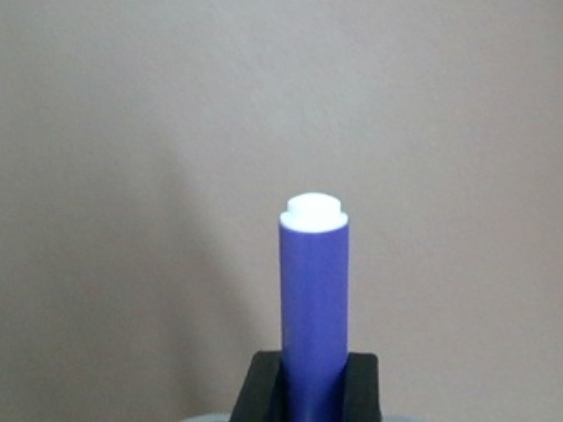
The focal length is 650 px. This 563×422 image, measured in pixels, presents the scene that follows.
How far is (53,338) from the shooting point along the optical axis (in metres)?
0.369

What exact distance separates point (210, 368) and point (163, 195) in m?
0.102

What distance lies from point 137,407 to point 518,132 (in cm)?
27.2

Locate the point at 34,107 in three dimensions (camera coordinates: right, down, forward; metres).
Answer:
(-0.129, -0.055, 0.349)

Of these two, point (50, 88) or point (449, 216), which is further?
point (449, 216)

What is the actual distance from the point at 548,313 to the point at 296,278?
30.7 centimetres

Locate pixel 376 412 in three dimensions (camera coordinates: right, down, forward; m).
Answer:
(0.020, 0.041, 0.134)

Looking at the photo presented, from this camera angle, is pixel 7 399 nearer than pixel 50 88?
No

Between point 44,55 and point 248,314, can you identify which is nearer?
point 44,55

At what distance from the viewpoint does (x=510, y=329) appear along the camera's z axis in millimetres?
395

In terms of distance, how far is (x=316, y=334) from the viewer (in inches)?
5.71

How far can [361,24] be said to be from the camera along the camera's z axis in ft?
1.173

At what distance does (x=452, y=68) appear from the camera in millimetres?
366

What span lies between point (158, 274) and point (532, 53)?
25.4 centimetres

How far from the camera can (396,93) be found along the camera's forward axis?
36.6 centimetres

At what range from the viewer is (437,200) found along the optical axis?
378mm

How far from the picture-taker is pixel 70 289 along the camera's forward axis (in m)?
0.366

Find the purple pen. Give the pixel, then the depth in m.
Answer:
[313, 326], 0.144 m
